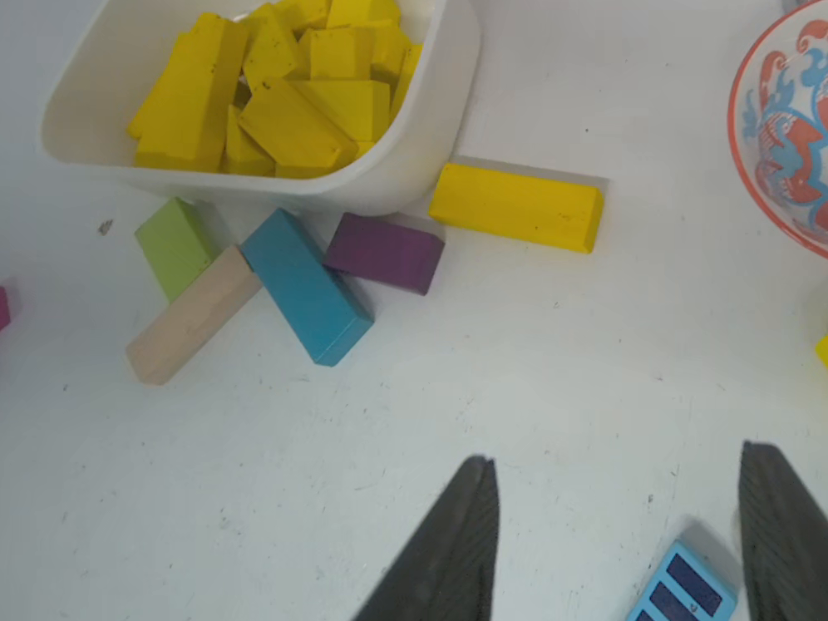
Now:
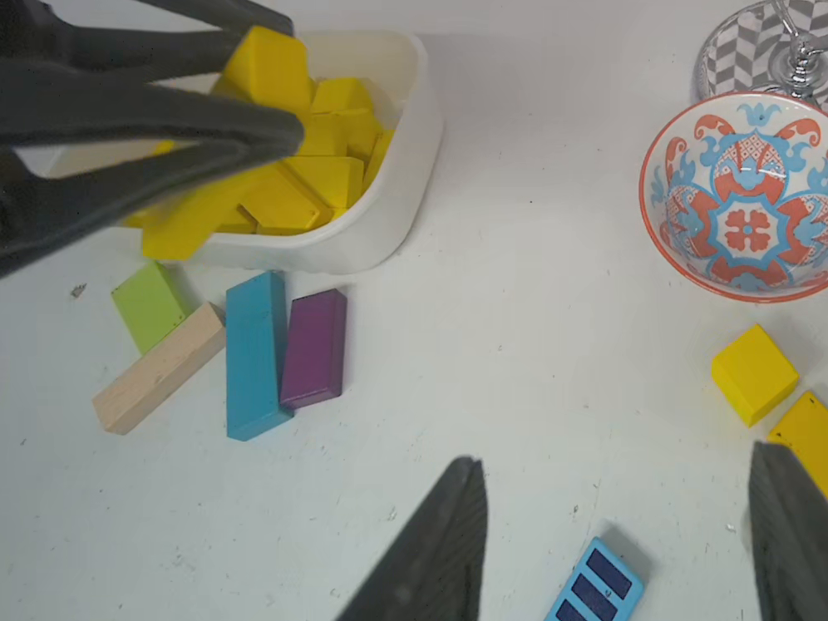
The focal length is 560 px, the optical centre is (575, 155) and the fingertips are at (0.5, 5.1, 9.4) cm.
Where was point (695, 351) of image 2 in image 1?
[797, 322]
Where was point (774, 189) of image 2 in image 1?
out of view
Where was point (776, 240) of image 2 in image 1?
out of view
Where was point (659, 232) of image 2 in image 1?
[754, 175]
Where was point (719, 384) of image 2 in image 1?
out of view
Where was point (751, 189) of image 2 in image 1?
out of view
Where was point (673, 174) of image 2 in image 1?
[768, 99]
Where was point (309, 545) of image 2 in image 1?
[357, 517]
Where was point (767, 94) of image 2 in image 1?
out of view
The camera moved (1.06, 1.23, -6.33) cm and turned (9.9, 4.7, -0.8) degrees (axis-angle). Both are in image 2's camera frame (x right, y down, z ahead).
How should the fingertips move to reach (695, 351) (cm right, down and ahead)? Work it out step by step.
Same point in image 1: (797, 322)
Lens distortion: small
Without the rotation = (797, 322) rotated by (-9.9, -4.7, 0.8) degrees = (756, 430)
Shift in y = 430 - 351 = 79 px
Pixels from centre = 430 - 155 = 275 px
Depth = (focal length * move down - pixels from centre * move ahead) / shift = (560 * 1.23 - 275 * (-6.33)) / 79 = (688.8 - (-1740.75)) / 79 = 2429.55 / 79 = 30.8 cm
Right of the camera ~ 6.6 cm
Down from the camera ~ 10.1 cm
From the fingertips = (right, down, depth) - fingertips = (6.6, 10.1, 30.8) - (0.5, 5.1, 9.4) = (6.1, 5.0, 21.4) cm
Would the fingertips close on that exact spot? no
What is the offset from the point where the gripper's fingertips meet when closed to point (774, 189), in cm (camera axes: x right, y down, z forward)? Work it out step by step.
Same point in image 1: out of view, so can't triangulate
Depth ~ 33.6 cm
Right of the camera = (x - centre x) * depth / focal length = (774 - 575) * 33.6 / 560 = 11.9 cm
Down from the camera = (y - centre y) * depth / focal length = (189 - 155) * 33.6 / 560 = 2.0 cm
From the fingertips = (right, down, depth) - fingertips = (11.9, 2.0, 33.6) - (0.5, 5.1, 9.4) = (11.4, -3.1, 24.2) cm
Would the fingertips close on that exact spot? no
